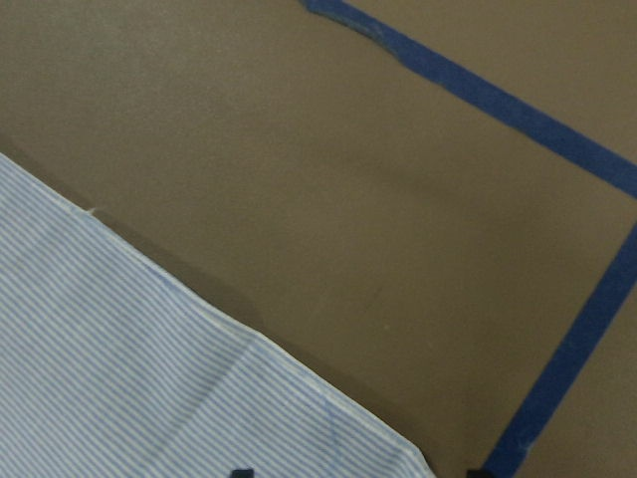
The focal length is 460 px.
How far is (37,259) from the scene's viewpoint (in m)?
0.18

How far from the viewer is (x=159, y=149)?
0.18m

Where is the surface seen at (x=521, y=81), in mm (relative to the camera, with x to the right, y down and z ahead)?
(71, -55, 163)

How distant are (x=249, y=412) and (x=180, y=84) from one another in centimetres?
12.5

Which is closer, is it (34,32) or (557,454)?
(557,454)

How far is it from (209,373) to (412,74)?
0.13 metres

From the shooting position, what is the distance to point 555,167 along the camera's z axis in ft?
0.52

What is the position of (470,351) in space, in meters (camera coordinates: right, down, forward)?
(0.052, 0.039, 0.159)

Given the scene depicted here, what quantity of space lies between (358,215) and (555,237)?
0.223 ft

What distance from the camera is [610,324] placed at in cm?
15.4

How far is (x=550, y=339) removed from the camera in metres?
0.16

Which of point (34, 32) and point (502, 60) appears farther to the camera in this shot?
point (34, 32)

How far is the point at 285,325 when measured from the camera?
16.6 centimetres

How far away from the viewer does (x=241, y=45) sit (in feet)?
0.57

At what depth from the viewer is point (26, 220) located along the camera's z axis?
0.587ft

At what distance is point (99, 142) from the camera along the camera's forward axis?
17.9 cm

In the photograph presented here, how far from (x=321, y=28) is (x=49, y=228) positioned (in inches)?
5.08

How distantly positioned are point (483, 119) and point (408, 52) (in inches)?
1.45

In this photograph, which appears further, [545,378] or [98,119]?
[98,119]

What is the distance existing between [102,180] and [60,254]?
0.106ft

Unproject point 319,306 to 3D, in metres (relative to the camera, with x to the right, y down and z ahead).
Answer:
(0.000, 0.025, 0.165)
